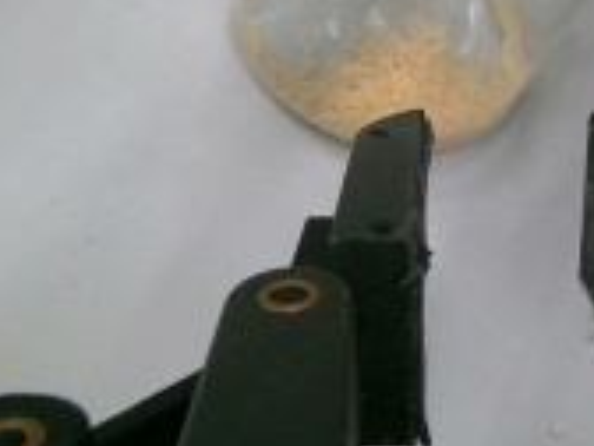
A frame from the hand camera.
[request] Find the distance between the spot at pixel x=546, y=1 and the camera. (Unit: cm) A rough figure will do. Return JSON.
[reply] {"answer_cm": 15}
[request] Could you estimate how far the spot at pixel x=22, y=306 is from the camera in cm? A rough figure will do. Return JSON.
[reply] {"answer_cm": 16}
[request] Which one's nearer, the spot at pixel x=457, y=440 or the spot at pixel x=380, y=203? Return JSON.
[reply] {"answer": "spot at pixel x=380, y=203"}
